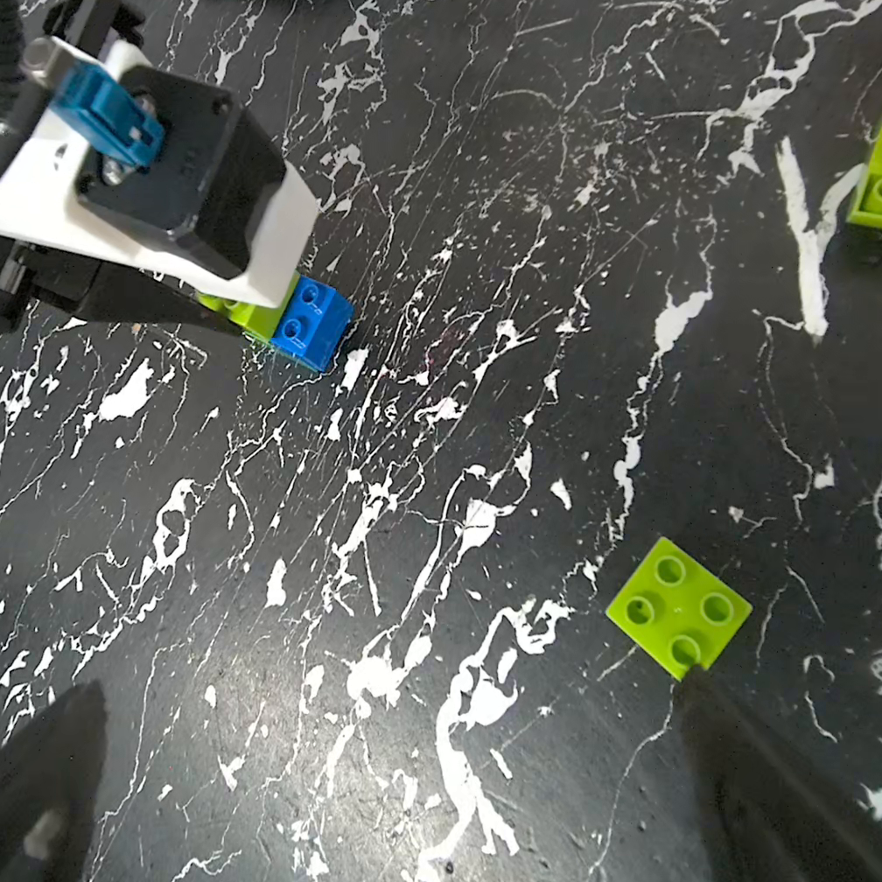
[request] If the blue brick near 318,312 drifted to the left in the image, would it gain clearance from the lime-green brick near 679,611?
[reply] yes
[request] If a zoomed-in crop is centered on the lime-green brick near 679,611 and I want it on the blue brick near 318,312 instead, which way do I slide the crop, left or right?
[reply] left
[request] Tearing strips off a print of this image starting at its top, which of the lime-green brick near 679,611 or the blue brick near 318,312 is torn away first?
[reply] the blue brick
